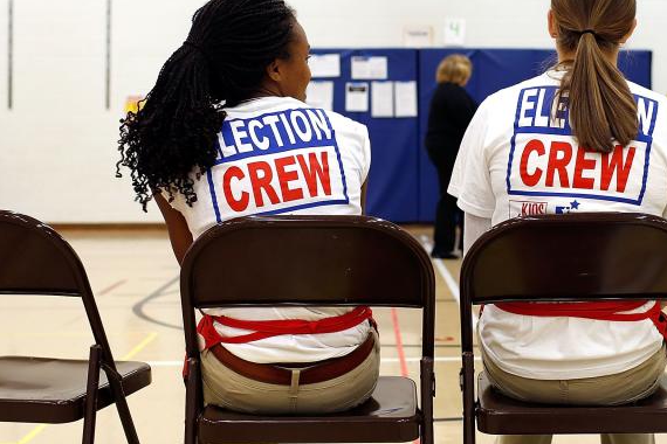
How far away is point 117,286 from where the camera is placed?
6646mm

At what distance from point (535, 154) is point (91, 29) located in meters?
9.19

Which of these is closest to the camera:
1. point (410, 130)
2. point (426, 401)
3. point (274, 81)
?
point (426, 401)

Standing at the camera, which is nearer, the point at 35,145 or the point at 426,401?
the point at 426,401

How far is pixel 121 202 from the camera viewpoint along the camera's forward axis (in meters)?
10.7

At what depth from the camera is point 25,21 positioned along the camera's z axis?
34.6 ft

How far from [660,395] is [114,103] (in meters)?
9.26

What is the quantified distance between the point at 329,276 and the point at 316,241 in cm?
6

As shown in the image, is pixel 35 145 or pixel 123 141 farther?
pixel 35 145

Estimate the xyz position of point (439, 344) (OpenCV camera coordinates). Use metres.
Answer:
(0.45, 0.52, 4.59)

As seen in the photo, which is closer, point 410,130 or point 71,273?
point 71,273

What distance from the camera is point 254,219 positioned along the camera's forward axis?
168 cm

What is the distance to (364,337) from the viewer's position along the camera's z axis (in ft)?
6.39

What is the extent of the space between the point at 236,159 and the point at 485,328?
54 cm

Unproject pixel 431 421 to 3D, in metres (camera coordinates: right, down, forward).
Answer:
(0.16, 0.33, 1.77)

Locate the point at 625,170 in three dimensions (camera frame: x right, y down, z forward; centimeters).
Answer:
(52, -9, 191)

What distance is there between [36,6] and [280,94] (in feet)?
29.7

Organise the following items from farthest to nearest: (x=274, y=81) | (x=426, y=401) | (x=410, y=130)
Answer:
1. (x=410, y=130)
2. (x=274, y=81)
3. (x=426, y=401)

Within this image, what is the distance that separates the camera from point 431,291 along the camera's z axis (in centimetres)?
172

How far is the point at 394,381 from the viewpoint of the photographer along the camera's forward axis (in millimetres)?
2087

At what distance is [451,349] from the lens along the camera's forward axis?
14.6 feet

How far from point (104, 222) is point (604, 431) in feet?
30.8

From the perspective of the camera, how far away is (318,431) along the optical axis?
5.75 feet
